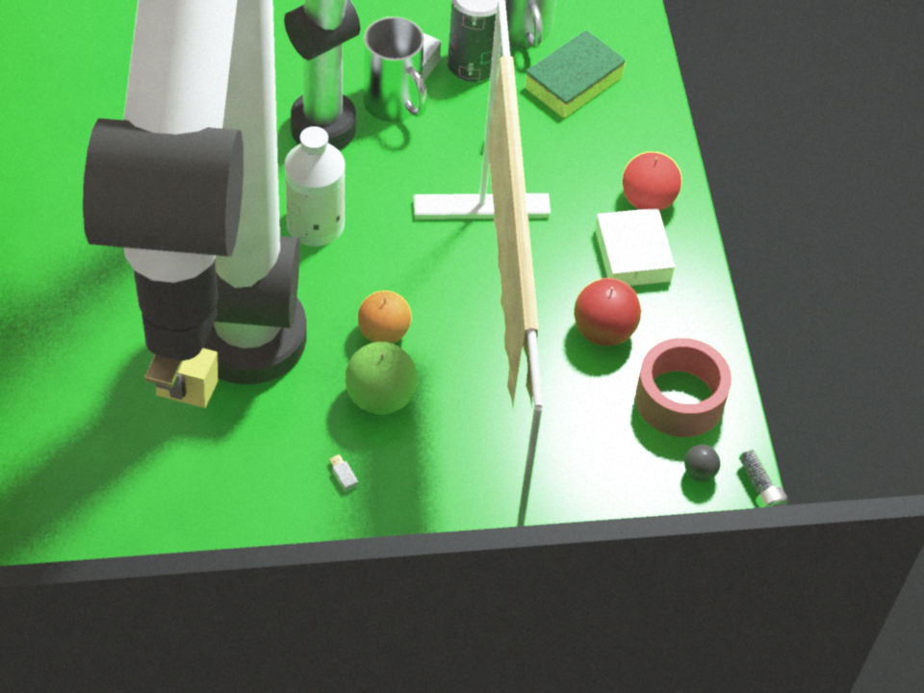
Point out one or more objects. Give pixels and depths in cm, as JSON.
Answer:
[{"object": "plug", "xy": [343, 474], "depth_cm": 206.3}]

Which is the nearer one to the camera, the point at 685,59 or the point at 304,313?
the point at 304,313

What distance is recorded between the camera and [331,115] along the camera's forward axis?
2.303 meters

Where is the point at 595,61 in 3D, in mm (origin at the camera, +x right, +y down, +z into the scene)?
(165, -354, 2402)

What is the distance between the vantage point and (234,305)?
2043 millimetres

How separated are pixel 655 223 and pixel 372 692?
72.2 centimetres

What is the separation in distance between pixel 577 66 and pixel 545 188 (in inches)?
7.01

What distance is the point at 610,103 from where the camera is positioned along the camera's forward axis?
7.894ft

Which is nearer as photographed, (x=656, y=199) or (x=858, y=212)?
(x=656, y=199)

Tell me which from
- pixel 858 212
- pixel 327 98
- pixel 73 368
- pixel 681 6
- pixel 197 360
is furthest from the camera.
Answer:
pixel 681 6

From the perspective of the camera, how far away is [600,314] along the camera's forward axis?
2.139 metres

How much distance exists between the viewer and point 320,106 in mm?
2287

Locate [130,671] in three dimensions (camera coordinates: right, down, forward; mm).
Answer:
(-293, 287, 1711)

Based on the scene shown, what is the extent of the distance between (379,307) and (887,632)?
0.987 m

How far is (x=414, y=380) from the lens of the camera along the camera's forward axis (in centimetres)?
209.1

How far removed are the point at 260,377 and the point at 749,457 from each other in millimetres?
539

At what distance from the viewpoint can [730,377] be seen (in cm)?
211.6

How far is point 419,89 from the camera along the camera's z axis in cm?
229.3
